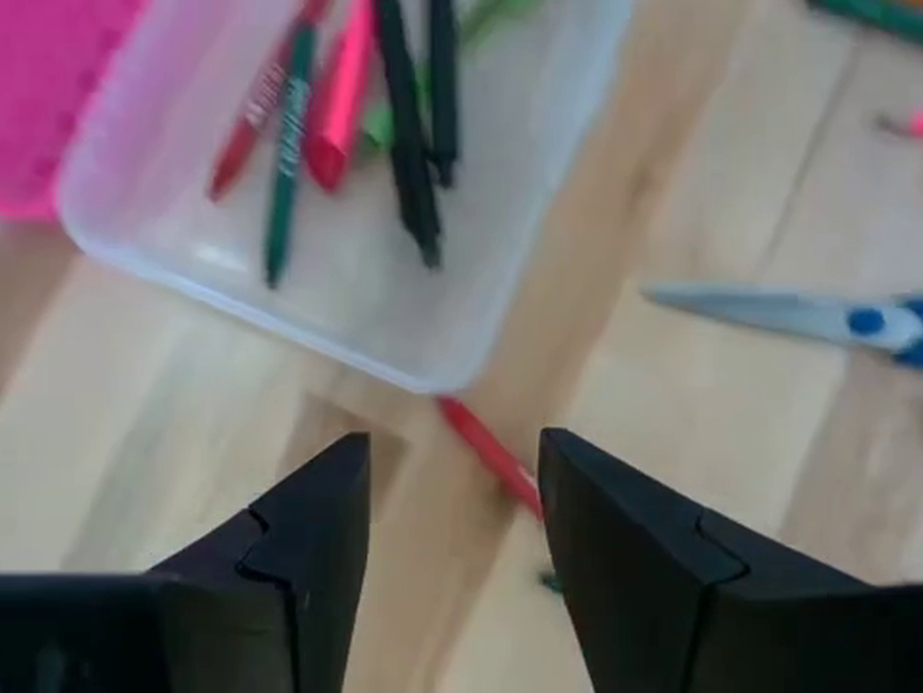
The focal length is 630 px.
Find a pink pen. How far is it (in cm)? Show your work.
Position in the image: (345, 85)
Edges: (318, 88), (365, 99)
Size in the image = sqrt((365 - 318)**2 + (99 - 88)**2) = 48 px
Physical size ~ 1.7 cm
Distance from the camera = focal length * physical size / size in the image = 630 * 1.7 / 48 = 22.3 cm
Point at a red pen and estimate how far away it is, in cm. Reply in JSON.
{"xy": [264, 99], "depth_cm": 21.0}
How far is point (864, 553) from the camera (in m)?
0.221
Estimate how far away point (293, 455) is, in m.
0.211
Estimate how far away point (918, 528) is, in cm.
22.3
